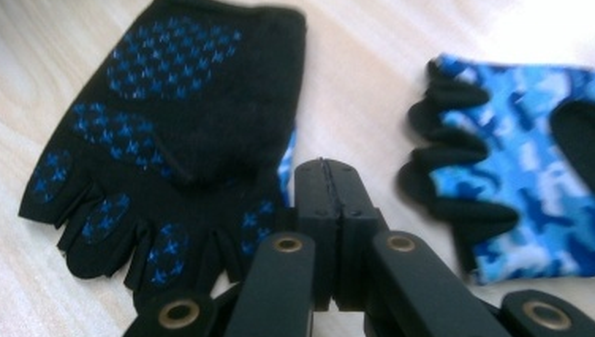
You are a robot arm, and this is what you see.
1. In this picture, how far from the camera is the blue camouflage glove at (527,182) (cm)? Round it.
Maybe 12 cm.
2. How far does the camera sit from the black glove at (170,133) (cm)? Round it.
That's 12 cm.
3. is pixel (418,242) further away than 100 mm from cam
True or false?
false
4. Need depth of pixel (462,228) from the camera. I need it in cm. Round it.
Its depth is about 12 cm.
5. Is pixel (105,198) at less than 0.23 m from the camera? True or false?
true
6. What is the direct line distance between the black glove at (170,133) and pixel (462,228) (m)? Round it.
Roughly 0.11 m.
